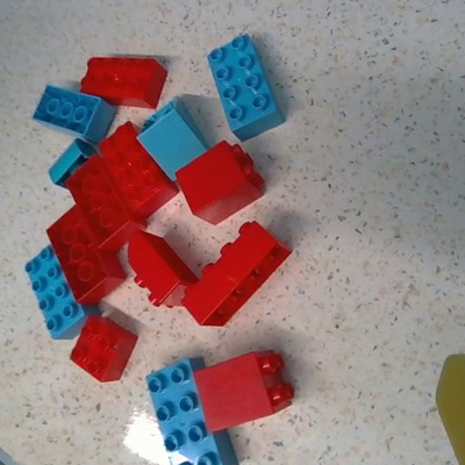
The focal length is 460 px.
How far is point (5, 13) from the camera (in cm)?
46.2
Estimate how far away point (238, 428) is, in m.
0.260
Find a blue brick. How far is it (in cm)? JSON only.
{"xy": [199, 453], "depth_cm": 24.7}
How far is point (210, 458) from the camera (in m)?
0.240
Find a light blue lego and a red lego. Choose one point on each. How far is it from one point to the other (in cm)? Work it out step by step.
Light blue lego: at (245, 94), depth ~ 29.0 cm
Red lego: at (220, 181), depth ~ 26.9 cm
Difference across the image ~ 5.9 cm
Depth difference = 29.0 - 26.9 = 2.1 cm
Straight-line distance = sqrt(difference across the image**2 + depth difference**2) = sqrt(5.9**2 + 2.1**2) = 6.3 cm
